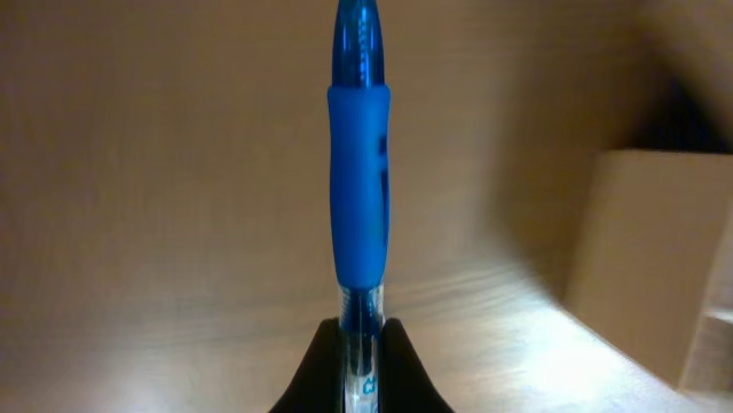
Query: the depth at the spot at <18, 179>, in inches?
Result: 8.8 in
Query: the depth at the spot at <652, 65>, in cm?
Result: 26.7 cm
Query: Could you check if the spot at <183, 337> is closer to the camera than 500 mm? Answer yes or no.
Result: Yes
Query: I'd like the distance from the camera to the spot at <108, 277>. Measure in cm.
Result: 24.2 cm
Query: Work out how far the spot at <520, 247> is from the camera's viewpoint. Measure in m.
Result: 0.279 m
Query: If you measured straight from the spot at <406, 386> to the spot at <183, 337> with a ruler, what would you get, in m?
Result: 0.244 m
